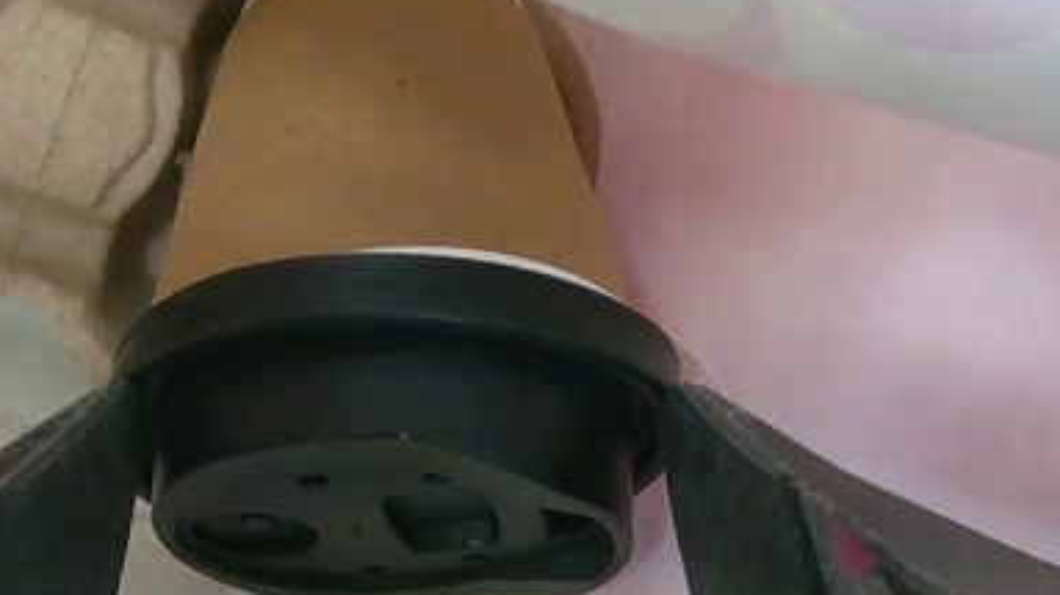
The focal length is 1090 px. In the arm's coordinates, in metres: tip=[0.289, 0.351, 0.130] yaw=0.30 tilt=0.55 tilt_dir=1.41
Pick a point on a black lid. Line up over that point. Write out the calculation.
Black lid: pixel (391, 430)
Spot straight below the gripper: (399, 405)
Gap right in the image ≈ -0.006 m
Gap up in the image ≈ 0.008 m (measured in the arm's xy plane; from this camera angle, the point appears below the landing spot)
Image right, in the arm's axes = (cos(yaw), sin(yaw)) = (cos(0.30), sin(0.30)) = (0.955, 0.296)
Image up, in the arm's axes = (-sin(yaw), cos(yaw)) = (-0.296, 0.955)
Move = gap right · image right + gap up · image up = -0.006 · (0.955, 0.296) + 0.008 · (-0.296, 0.955) = (-0.008, 0.006) m
Target = tip + move = (0.289, 0.351) + (-0.008, 0.006) = (0.281, 0.357) m
Length of the move = √((-0.008)² + 0.006²) = 0.010 m
Lined up before the move (within 0.02 m)? 0.010 < 0.02, so yes
